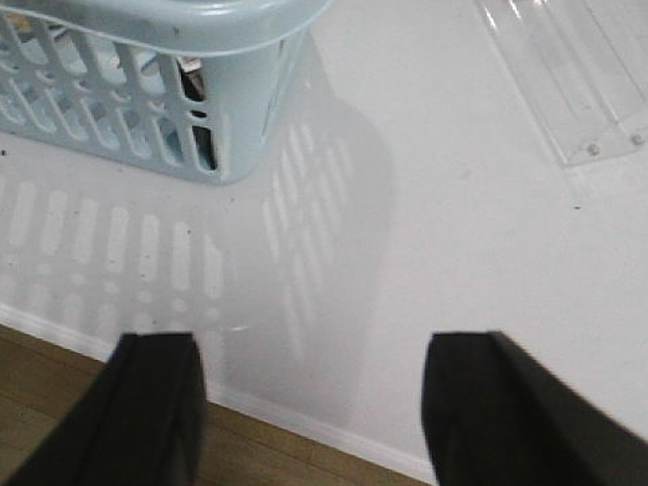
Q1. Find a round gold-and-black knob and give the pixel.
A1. The camera can't see the round gold-and-black knob from here.

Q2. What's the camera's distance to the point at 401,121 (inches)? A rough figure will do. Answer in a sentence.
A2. The scene depth at the point at 401,121 is 17 inches.

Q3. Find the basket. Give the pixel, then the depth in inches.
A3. 142,19, 9 inches

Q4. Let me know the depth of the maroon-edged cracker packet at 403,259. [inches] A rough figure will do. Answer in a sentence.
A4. I can't find the maroon-edged cracker packet in this picture.

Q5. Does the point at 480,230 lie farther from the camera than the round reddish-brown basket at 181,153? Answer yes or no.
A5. I can't tell, because I don't see any round reddish-brown basket.

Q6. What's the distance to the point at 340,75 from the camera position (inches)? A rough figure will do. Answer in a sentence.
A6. The point at 340,75 sits 18 inches from the camera.

